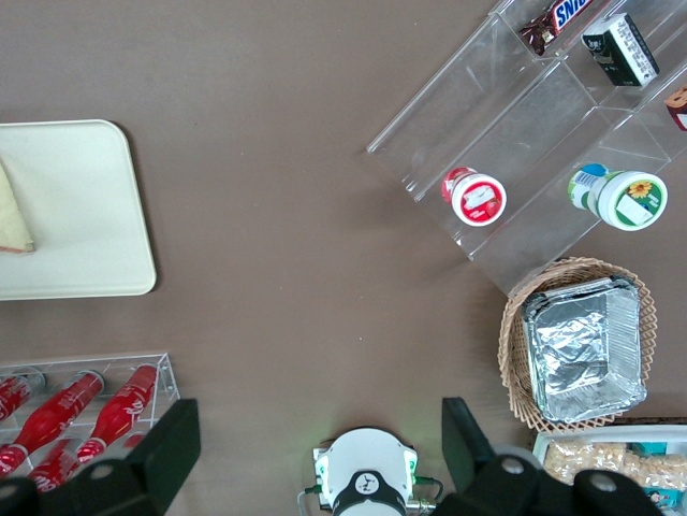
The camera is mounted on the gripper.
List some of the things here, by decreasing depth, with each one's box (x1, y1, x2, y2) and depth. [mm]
1. wicker basket: [498, 258, 657, 432]; 659 mm
2. foil-wrapped tray: [523, 275, 646, 424]; 607 mm
3. clear plastic divided tray: [367, 0, 687, 295]; 572 mm

